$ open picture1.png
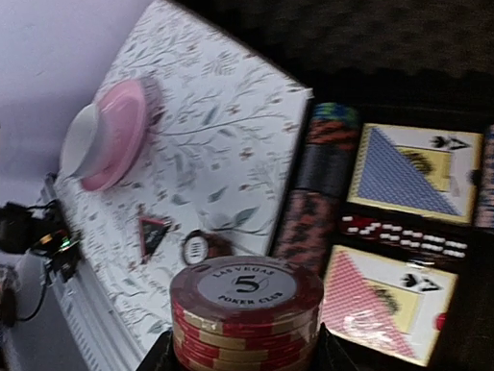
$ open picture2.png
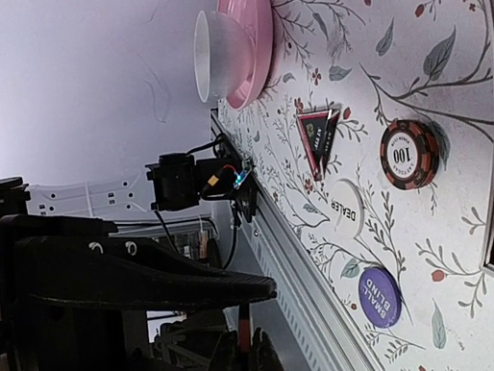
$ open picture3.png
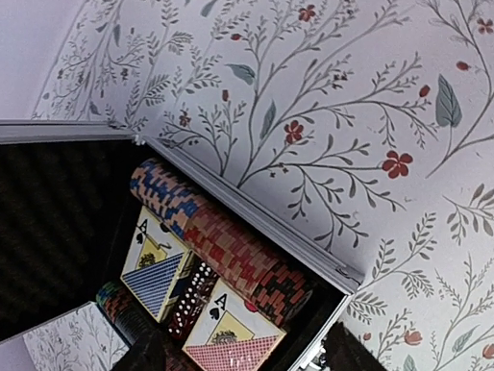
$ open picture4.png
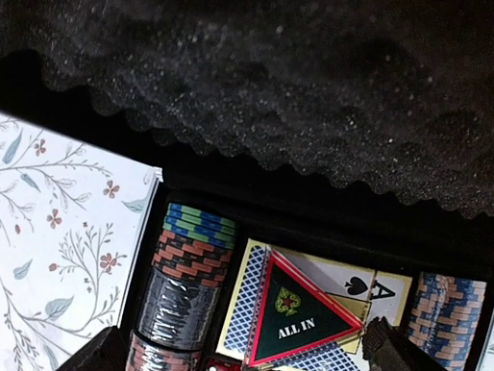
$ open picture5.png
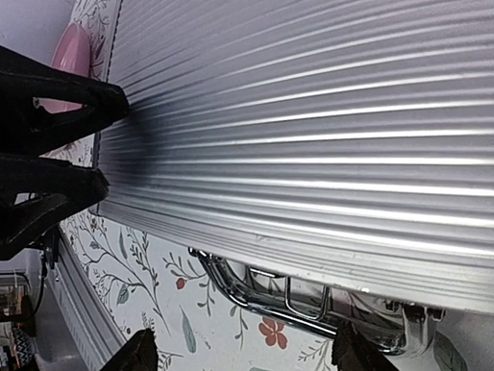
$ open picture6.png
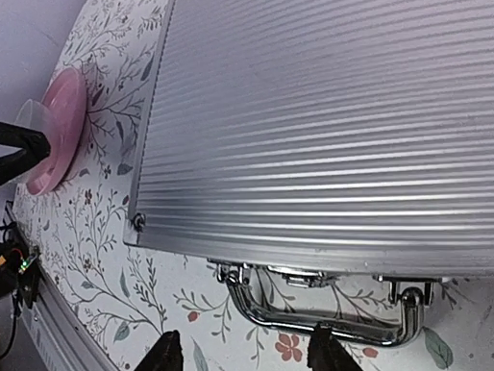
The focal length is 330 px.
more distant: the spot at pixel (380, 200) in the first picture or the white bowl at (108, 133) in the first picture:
The white bowl at (108, 133) in the first picture.
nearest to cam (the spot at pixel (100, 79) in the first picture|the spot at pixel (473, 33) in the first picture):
The spot at pixel (473, 33) in the first picture.
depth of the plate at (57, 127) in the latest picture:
39 centimetres.
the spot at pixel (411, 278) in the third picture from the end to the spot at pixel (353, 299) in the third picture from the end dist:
3 centimetres.
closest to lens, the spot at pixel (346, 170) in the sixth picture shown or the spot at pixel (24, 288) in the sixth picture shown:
The spot at pixel (346, 170) in the sixth picture shown.
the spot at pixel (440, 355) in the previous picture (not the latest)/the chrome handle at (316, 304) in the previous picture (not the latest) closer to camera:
The spot at pixel (440, 355) in the previous picture (not the latest).
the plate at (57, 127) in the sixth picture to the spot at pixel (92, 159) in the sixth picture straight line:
10 centimetres.
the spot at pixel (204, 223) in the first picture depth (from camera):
35 centimetres.
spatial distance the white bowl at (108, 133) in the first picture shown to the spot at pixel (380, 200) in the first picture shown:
39 centimetres.
